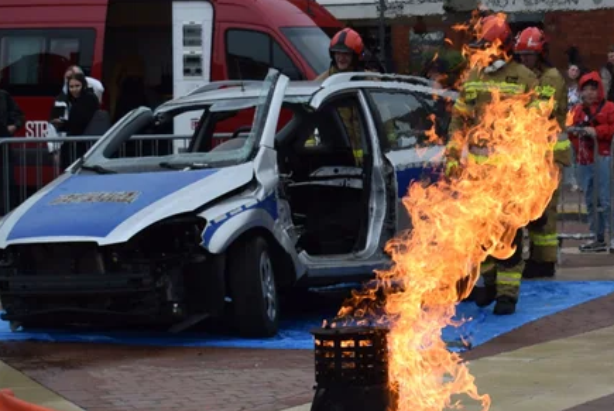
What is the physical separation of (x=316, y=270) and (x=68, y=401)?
10.5ft

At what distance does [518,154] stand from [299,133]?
15.3 ft

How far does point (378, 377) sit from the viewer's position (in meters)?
6.47

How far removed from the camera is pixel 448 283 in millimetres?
7549

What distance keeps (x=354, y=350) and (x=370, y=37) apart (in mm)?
30321

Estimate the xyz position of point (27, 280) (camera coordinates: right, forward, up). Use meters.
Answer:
(-1.89, 12.59, -0.51)

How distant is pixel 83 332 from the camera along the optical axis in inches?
525

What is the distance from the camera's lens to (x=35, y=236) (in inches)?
488

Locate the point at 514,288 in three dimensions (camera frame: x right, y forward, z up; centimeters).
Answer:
(153, 1364, -61)

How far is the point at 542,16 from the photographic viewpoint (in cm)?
3558

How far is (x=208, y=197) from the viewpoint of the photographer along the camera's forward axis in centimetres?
1231

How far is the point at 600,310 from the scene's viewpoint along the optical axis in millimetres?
14008

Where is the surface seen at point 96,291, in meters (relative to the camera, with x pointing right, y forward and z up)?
(-1.39, 12.33, -0.57)

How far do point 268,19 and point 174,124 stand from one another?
7730 millimetres

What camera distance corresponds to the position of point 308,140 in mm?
13780

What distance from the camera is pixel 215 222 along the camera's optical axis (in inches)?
481

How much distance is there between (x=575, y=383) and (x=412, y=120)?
13.3 ft
